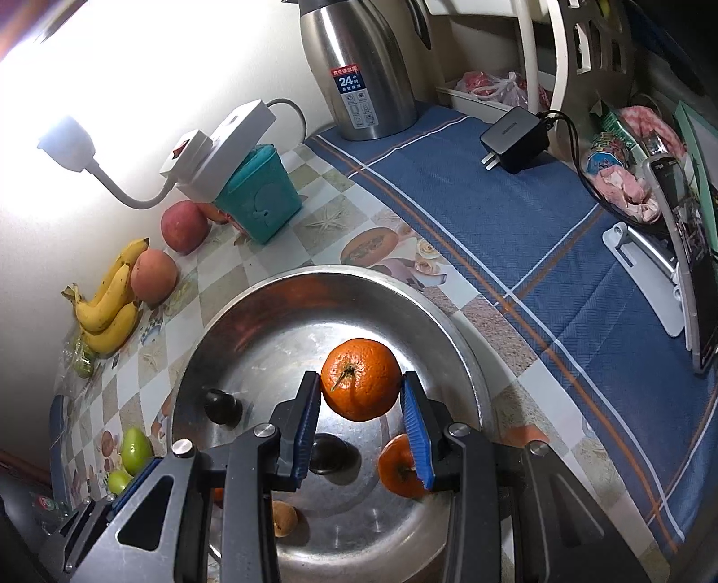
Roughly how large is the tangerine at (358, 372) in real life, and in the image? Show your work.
Real size ≈ 3.6 cm
Edge pixels: (348, 340), (374, 418)
Size in the image = sqrt((374 - 348)^2 + (418 - 340)^2) = 82 px
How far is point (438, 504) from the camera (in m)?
0.12
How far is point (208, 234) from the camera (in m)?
0.35
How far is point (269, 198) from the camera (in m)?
0.25
